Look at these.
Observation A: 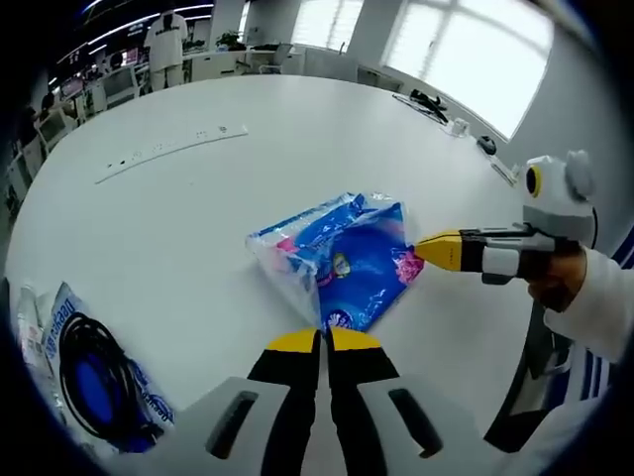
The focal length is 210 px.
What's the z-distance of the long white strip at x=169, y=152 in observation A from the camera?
25 centimetres

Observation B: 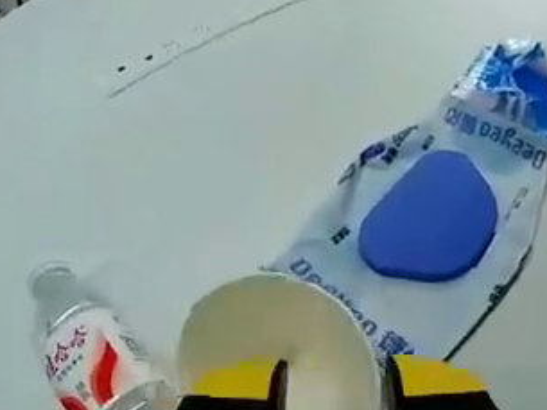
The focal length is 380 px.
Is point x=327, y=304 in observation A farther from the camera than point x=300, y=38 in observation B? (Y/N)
N

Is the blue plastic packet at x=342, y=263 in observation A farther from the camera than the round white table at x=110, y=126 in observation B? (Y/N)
N

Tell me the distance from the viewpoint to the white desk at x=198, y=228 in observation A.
18 centimetres

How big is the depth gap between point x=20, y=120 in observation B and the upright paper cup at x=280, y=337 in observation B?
22 centimetres

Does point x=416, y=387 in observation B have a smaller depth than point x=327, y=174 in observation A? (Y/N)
Y

